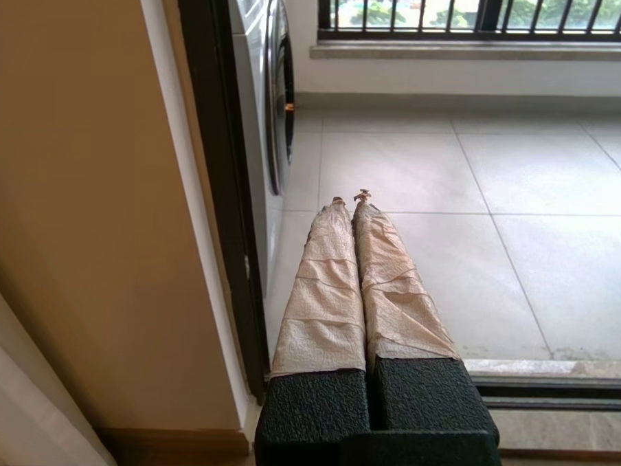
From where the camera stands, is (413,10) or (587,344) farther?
(413,10)

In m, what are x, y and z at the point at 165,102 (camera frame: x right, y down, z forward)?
(-0.147, -0.132, 0.452)

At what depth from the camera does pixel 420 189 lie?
167.8 centimetres

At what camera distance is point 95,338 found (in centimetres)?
71.1

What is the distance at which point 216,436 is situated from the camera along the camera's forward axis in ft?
2.94

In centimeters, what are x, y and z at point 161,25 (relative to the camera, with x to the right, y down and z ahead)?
(-14.8, -20.6, 44.4)

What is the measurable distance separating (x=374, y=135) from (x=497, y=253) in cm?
82.4

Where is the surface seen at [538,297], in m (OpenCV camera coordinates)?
(0.649, 0.185, 1.266)

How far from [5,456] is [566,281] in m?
1.38

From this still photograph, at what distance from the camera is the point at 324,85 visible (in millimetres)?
2087

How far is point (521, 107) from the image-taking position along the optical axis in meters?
2.11

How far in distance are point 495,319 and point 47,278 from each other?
1.07m

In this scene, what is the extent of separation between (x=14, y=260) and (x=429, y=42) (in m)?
1.91

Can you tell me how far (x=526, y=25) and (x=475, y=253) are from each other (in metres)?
1.24

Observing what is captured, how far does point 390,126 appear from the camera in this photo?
6.664 ft

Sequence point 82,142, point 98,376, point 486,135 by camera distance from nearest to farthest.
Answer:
1. point 82,142
2. point 98,376
3. point 486,135

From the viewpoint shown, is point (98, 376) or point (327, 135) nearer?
point (98, 376)

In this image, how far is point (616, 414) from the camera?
0.98 metres

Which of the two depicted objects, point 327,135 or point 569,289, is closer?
point 569,289

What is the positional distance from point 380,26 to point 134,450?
1.91 m

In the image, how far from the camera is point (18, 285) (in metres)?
0.64

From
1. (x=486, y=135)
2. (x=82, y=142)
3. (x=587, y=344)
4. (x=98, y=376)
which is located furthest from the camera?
(x=486, y=135)

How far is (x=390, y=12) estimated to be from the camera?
2.00 metres
